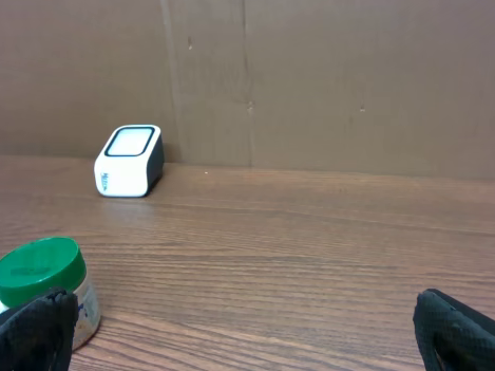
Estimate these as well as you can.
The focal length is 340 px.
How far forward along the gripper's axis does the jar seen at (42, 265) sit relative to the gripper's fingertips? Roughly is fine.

0.15 m

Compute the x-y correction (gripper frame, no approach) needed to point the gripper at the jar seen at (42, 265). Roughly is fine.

left by 0.17 m; down by 0.11 m

